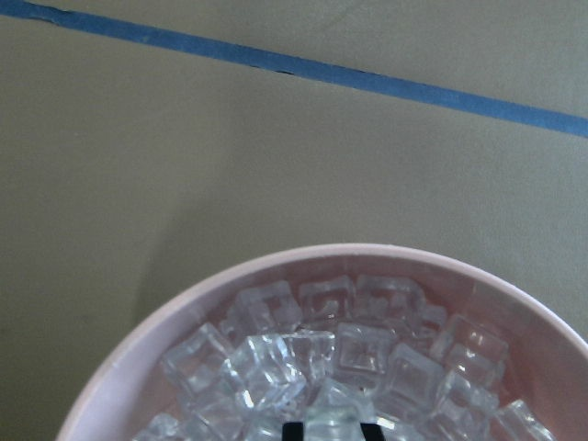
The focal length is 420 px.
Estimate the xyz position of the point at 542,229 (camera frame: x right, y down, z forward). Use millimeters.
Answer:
(135, 6, 232)

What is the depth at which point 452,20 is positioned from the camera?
0.763ft

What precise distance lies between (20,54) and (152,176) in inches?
3.84

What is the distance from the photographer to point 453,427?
17.4cm

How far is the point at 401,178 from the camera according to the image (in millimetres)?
231

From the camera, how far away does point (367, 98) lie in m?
0.231

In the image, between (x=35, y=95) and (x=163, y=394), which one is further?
(x=35, y=95)

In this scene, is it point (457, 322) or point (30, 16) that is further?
point (30, 16)

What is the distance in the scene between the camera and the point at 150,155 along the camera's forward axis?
0.229 metres

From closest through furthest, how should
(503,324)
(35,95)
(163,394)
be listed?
(503,324), (163,394), (35,95)

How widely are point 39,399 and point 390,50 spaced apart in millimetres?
267

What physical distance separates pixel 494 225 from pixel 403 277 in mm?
89

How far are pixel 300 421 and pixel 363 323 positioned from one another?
46 mm

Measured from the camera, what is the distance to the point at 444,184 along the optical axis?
0.231 m

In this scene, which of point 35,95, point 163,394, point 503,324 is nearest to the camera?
point 503,324

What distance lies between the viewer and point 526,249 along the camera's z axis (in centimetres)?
23.2

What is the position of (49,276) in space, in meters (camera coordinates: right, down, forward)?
(-0.132, 0.031, 0.227)

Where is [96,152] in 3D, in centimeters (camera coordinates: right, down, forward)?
(-10.7, -3.6, 22.8)

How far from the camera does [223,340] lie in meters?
0.180

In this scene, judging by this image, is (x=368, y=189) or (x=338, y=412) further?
(x=368, y=189)

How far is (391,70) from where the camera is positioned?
0.760ft

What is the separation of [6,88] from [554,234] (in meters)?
0.308

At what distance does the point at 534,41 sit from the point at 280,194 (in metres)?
0.163
